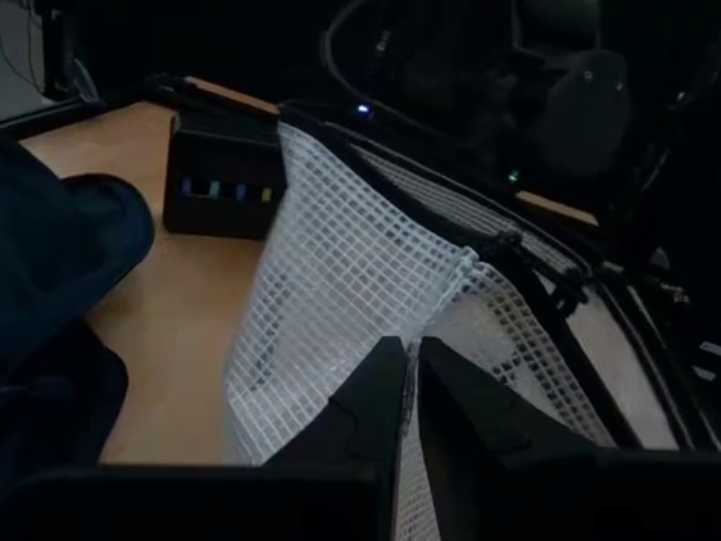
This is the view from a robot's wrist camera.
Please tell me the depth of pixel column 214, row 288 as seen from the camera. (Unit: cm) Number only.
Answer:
41.6
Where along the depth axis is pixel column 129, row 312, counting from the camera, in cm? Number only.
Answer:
36.3
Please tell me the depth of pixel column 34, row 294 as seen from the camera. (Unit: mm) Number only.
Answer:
234
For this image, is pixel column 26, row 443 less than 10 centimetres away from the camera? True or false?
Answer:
false
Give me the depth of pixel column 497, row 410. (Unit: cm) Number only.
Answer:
7.0
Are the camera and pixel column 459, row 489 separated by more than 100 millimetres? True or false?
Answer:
false
